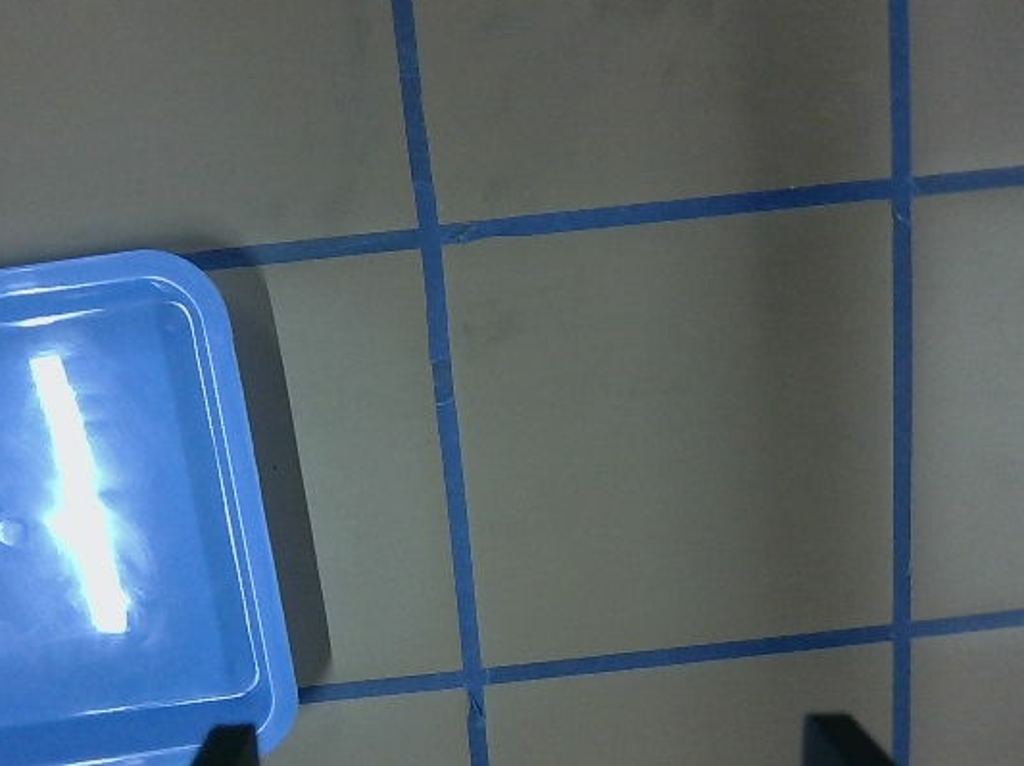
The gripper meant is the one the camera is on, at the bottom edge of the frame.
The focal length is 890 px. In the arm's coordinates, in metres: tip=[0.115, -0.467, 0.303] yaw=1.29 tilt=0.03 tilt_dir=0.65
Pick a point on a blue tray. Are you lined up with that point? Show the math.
Blue tray: at (60, 599)
Where the gripper would land: (470, 452)
Gap right in the picture: about -0.219 m
Gap up in the picture: about -0.074 m
Picture right, in the arm's axes = (cos(yaw), sin(yaw)) = (cos(1.29), sin(1.29)) = (0.277, 0.961)
Picture up, in the arm's axes = (-sin(yaw), cos(yaw)) = (-0.961, 0.277)
Move = gap right * picture right + gap up * picture up = -0.219 * (0.277, 0.961) + (-0.074) * (-0.961, 0.277) = (0.010, -0.231) m
Target = tip + move = (0.115, -0.467) + (0.010, -0.231) = (0.125, -0.698) m
Length of the move = sqrt(0.010^2 + (-0.231)^2) = 0.231 m
Lined up (within 0.02 m)? 0.231 >= 0.02, so no
